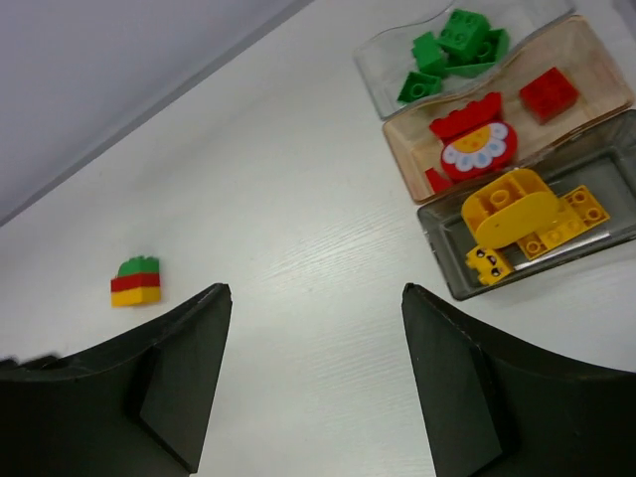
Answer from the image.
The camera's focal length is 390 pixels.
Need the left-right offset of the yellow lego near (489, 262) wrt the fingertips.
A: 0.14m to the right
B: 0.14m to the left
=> A
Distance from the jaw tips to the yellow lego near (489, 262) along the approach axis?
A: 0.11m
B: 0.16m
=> A
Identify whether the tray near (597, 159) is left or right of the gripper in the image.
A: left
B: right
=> B
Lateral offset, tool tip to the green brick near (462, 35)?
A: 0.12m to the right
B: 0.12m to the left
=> A
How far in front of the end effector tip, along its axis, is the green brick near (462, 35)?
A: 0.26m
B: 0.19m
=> A
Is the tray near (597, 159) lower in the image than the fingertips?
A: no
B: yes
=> A
